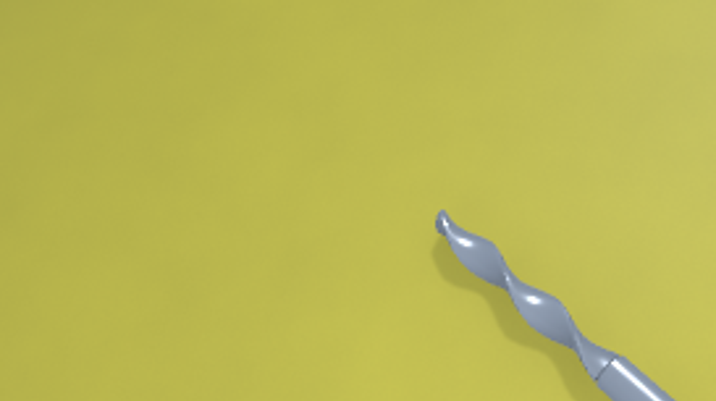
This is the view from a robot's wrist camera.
| the point at (177, 271) depth from viewpoint | 182 mm |
| the point at (184, 347) depth from viewpoint | 170 mm |
| the point at (557, 313) depth from viewpoint | 135 mm |
| the point at (30, 77) depth from viewpoint | 237 mm |
| the point at (295, 169) depth from viewpoint | 186 mm |
| the point at (373, 35) depth from viewpoint | 202 mm |
